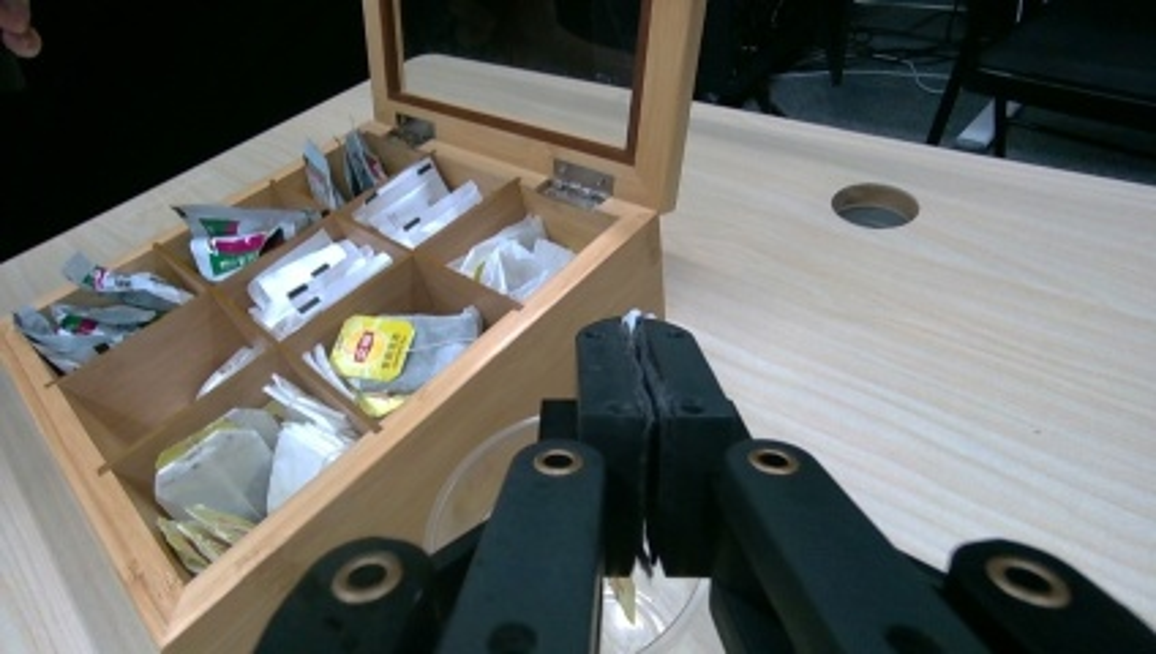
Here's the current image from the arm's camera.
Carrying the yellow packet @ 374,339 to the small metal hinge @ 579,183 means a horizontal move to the right in the frame.
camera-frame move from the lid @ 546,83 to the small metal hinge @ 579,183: 1.7 cm to the right, 5.4 cm down and 0.9 cm back
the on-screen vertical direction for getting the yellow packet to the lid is up
